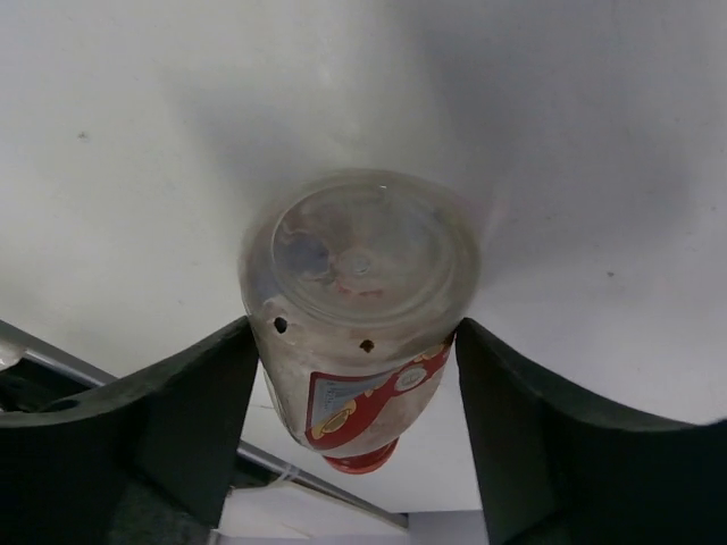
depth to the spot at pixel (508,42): 0.091 m.
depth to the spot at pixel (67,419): 0.063 m.
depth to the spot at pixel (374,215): 0.121 m.
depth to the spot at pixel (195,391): 0.096 m.
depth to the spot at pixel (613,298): 0.150 m.
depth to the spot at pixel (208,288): 0.170 m.
